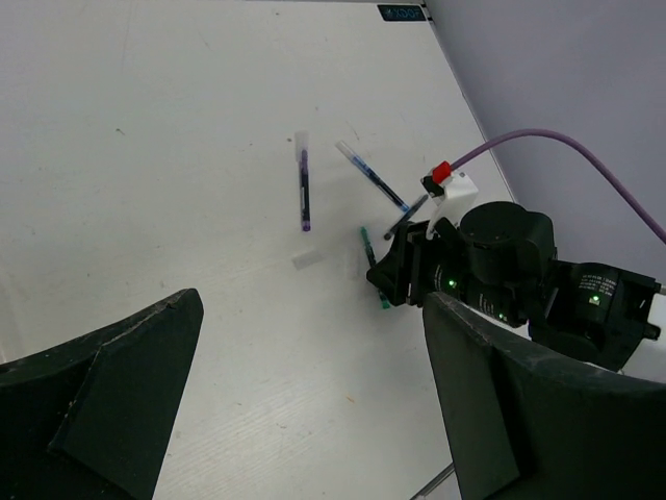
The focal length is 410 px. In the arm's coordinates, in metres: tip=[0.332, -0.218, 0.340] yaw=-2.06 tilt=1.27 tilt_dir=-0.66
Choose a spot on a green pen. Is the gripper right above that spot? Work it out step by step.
Green pen: at (364, 231)
Spot straight below the gripper: (174, 363)
Gap right in the image ≈ 0.227 m
Gap up in the image ≈ 0.185 m
Image right, in the arm's axes = (cos(yaw), sin(yaw)) = (cos(-2.06), sin(-2.06)) = (-0.470, -0.883)
Image up, in the arm's axes = (-sin(yaw), cos(yaw)) = (0.883, -0.470)
Move = gap right * image right + gap up * image up = 0.227 * (-0.470, -0.883) + 0.185 * (0.883, -0.470) = (0.057, -0.287) m
New position = tip + move = (0.332, -0.218) + (0.057, -0.287) = (0.389, -0.505) m
Distance to move = sqrt(0.057^2 + (-0.287)^2) = 0.293 m
Lined up (within 0.02 m)? 0.293 >= 0.02, so no
